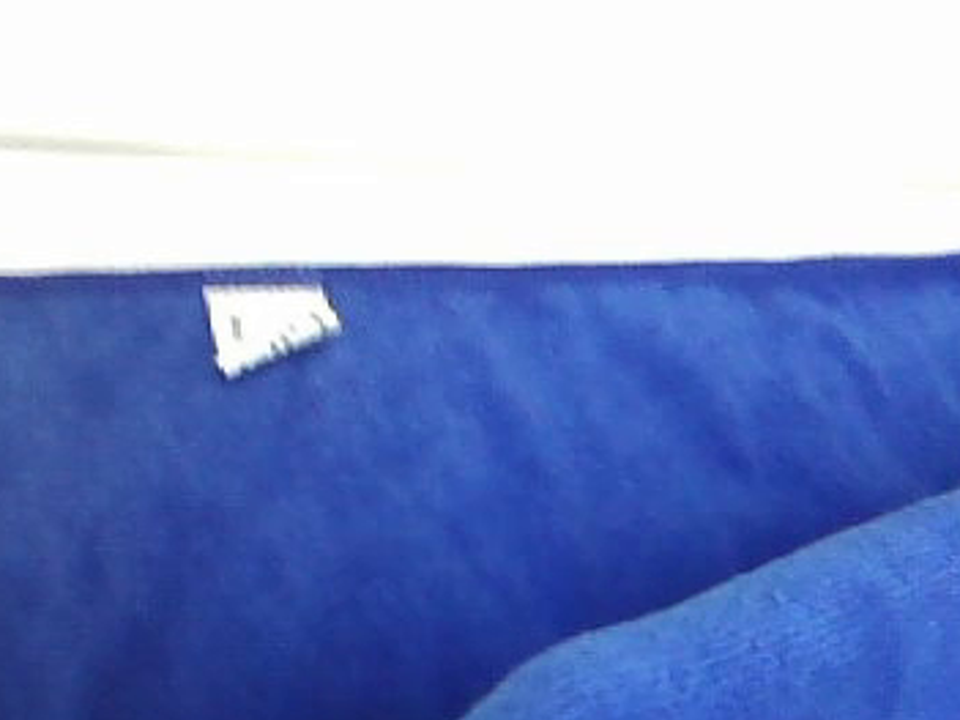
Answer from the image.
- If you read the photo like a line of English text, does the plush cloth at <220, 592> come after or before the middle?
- Before
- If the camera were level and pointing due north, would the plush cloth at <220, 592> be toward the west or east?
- West
